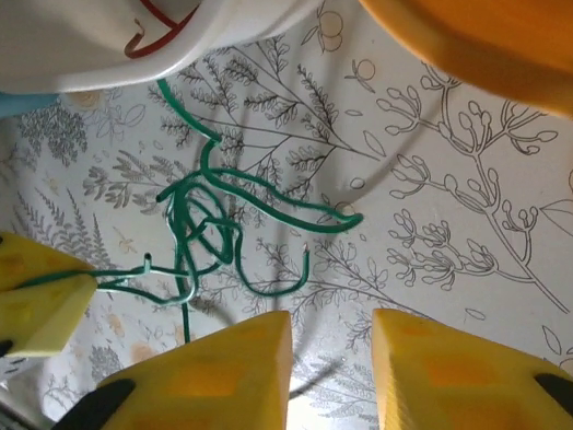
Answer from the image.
[request] In the hand cam, gripper up or down to aim squarely at the orange plastic tray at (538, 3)?
[reply] up
[request] Say whether the arm needs to shift left or right to align with the orange plastic tray.
[reply] right
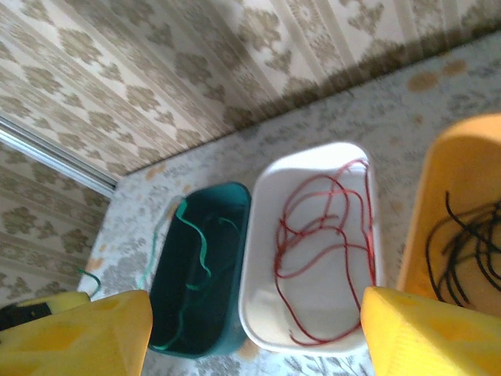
[request] In the hand cam, gripper up or down to aim squarely at the dark teal plastic tray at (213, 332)?
[reply] down
[request] Say whether the arm needs to shift left or right to align with the dark teal plastic tray.
[reply] left
